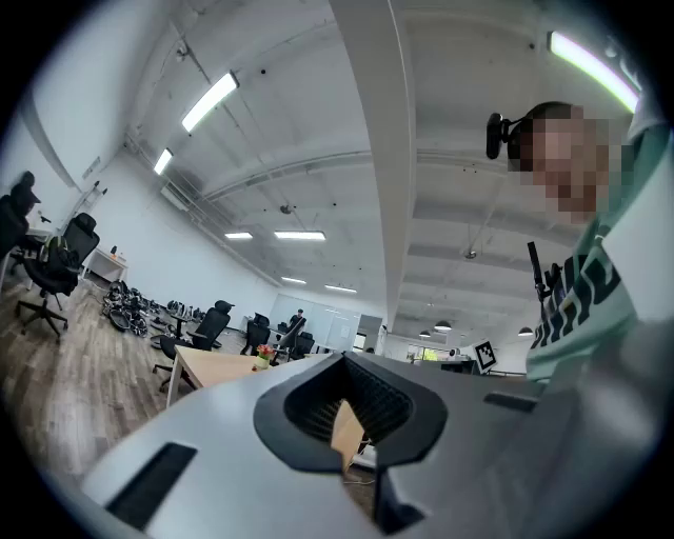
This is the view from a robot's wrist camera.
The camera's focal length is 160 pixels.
Is the spot at pixel (319,139) in excess of 2 ft from the lens? yes
How far is the spot at pixel (419,266) located from the spot at pixel (319,139)? Answer in feet. Digits only. 13.0
Report the depth value at the spot at pixel (295,185). Answer in feet. Digits only. 9.8
i need the depth for the spot at pixel (314,182)
Answer in feet. Digits only. 9.2
Camera distance of the spot at pixel (263,222)? Answer in feet. Digits only. 14.9
How far away from the viewer does the spot at pixel (419,266) sit? Answer in feet. Digits only. 14.1
How far does the spot at pixel (263,222) sit from the spot at pixel (229,183)? Answer in feet. Digits only. 5.4
How far is it from the spot at pixel (209,205) over to the spot at pixel (314,182)? Answer in feet. Digits only. 12.4
